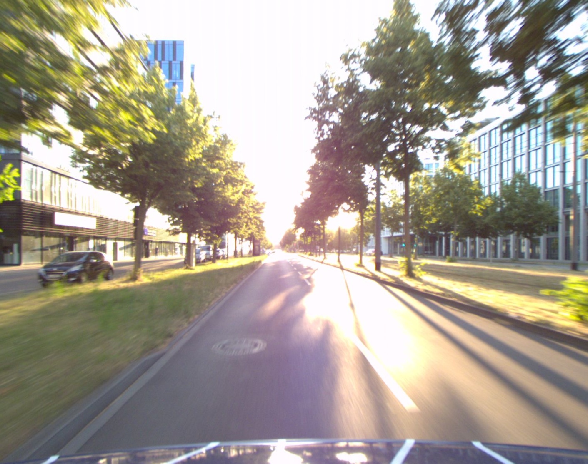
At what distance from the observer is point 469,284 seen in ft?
52.2

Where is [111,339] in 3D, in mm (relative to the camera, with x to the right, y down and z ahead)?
(-2742, 1615, 5515)

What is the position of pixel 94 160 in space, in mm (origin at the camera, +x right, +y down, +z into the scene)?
(-7912, -2796, 14877)

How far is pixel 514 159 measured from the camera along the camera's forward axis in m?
66.8

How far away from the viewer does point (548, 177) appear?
2325 inches

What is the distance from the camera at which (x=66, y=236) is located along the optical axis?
3377cm

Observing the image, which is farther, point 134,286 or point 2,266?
point 2,266

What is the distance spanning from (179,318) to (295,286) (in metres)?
8.92

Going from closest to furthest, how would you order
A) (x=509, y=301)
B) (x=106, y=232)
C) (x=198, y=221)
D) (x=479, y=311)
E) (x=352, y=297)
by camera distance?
(x=479, y=311), (x=509, y=301), (x=352, y=297), (x=198, y=221), (x=106, y=232)

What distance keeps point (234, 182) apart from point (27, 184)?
687 inches

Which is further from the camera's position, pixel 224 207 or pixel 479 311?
pixel 224 207

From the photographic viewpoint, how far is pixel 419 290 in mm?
12600

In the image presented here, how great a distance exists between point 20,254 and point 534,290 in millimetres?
34393

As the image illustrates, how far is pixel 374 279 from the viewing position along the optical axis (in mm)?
17824

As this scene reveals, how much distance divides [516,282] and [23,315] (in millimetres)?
17588

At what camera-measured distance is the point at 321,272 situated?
82.9 feet

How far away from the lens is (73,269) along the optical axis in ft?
48.5

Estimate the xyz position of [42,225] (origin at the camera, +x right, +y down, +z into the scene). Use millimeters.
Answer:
(-20542, -516, 30325)

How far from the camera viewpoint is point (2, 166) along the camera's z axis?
91.2 feet

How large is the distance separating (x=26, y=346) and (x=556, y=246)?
68871 millimetres

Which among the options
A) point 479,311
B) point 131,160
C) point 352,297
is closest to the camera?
point 479,311

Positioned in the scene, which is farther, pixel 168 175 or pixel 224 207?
pixel 224 207

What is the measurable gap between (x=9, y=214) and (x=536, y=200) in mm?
54122
